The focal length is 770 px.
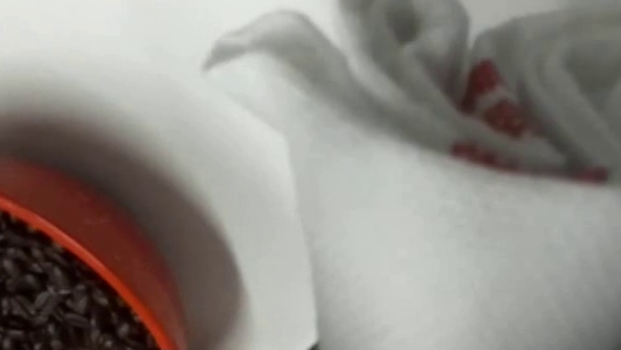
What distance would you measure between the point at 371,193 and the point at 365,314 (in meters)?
0.02

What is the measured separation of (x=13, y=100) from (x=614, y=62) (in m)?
0.23

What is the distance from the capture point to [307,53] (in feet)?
0.44

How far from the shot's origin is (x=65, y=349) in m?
0.33

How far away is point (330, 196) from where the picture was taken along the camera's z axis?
122 millimetres

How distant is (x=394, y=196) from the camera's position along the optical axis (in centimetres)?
11.5

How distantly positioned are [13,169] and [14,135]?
1.97 inches

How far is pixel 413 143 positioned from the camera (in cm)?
11.9

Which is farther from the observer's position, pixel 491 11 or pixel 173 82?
pixel 173 82

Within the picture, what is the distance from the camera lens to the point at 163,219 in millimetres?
306

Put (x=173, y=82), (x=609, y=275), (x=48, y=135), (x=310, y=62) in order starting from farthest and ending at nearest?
(x=48, y=135)
(x=173, y=82)
(x=310, y=62)
(x=609, y=275)

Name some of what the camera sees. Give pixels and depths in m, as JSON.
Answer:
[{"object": "round red bowl", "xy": [109, 231], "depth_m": 0.261}, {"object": "bunched white fabric cloth", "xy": [476, 271], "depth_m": 0.111}]

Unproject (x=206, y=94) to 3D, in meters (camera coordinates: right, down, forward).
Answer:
(-0.036, -0.027, 0.264)

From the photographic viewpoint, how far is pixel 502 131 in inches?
5.21

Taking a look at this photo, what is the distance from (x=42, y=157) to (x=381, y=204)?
22.3 cm

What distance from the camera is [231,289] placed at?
31.7 centimetres

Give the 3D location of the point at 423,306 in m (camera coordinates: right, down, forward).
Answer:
(0.016, 0.019, 0.113)

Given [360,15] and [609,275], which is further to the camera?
[360,15]
